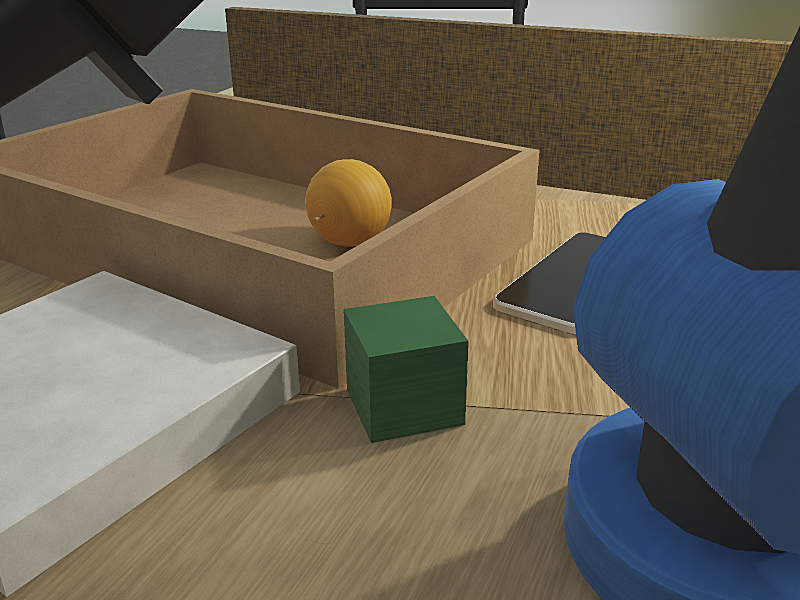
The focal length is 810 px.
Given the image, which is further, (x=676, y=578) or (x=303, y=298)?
(x=303, y=298)

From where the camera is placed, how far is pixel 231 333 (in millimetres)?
462

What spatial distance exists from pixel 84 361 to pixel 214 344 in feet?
0.225

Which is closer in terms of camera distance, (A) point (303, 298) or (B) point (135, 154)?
(A) point (303, 298)

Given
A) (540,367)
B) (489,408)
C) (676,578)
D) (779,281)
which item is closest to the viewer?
(779,281)

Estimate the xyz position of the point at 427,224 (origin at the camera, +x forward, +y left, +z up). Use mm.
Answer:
(509, -17, 47)

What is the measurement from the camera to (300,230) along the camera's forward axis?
0.673 m

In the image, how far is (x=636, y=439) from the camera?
371 mm

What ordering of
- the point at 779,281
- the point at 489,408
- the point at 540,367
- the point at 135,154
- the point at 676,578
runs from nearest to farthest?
the point at 779,281, the point at 676,578, the point at 489,408, the point at 540,367, the point at 135,154

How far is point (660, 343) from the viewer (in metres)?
0.293

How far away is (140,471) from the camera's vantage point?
1.241ft

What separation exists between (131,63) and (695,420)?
209 mm

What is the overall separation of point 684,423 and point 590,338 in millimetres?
64

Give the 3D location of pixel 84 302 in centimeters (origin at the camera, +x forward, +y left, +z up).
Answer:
(49.7, 19.3, -0.2)

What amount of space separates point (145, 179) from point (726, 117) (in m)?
0.636

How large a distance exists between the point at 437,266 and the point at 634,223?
0.725 ft

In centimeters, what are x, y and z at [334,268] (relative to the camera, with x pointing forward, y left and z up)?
(44.0, 3.5, 1.7)

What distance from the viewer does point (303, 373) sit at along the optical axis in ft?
1.583

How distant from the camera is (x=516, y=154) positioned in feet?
2.063

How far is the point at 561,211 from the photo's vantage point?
71.6cm

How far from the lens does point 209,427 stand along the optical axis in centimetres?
41.0

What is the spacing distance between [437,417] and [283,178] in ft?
1.354
